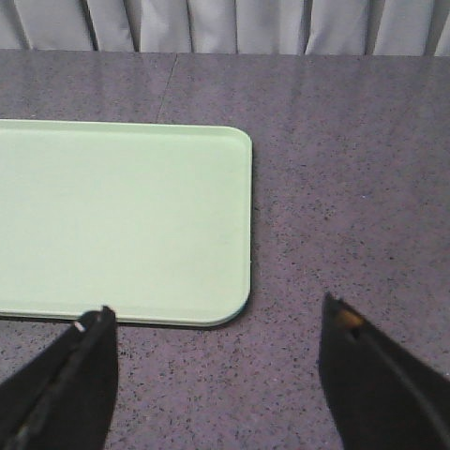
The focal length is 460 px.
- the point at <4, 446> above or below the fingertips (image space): below
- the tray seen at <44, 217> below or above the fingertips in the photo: above
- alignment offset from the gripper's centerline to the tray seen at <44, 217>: left by 154 mm and down by 81 mm
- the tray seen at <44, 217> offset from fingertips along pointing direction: 297 mm
